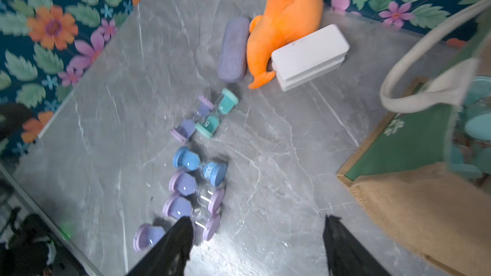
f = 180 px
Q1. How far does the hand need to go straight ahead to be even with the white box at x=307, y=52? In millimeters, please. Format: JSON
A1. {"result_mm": 315}

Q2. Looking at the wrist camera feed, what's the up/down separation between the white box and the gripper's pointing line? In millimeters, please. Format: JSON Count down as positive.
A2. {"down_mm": -46}

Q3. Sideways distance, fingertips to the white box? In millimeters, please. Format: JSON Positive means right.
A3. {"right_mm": 109}

